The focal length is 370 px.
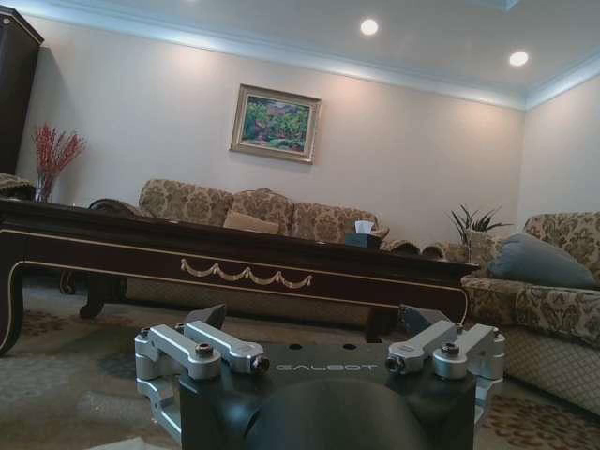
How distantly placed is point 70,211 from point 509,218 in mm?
3947

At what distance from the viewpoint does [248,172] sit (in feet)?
11.459

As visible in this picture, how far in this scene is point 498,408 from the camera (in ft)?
4.346

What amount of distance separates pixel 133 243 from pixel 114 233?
0.068 metres

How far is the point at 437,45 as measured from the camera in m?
3.368

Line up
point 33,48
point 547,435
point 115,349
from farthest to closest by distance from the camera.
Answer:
point 33,48 > point 115,349 > point 547,435

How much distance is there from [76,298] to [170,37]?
2.565m

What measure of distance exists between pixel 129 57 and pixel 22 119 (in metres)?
1.087

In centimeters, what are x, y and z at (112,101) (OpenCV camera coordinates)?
(-169.8, -117.2, 337.1)

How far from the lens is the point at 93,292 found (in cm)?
189.1

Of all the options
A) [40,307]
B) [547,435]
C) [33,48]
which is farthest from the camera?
[33,48]

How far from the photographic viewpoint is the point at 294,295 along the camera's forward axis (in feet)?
4.281

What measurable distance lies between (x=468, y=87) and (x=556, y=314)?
3149 millimetres

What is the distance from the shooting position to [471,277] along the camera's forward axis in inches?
82.86

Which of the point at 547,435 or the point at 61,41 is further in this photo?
the point at 61,41

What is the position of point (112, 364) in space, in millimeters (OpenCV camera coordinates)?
(-636, 472, 1263)

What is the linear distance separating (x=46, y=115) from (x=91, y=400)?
10.868ft

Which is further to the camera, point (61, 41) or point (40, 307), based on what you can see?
point (61, 41)

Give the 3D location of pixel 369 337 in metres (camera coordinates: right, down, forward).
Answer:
(0.417, 0.612, 2.061)

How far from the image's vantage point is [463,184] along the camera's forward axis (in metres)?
3.766

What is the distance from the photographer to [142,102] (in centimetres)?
340.9

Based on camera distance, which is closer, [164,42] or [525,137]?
[164,42]

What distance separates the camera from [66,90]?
10.895 ft
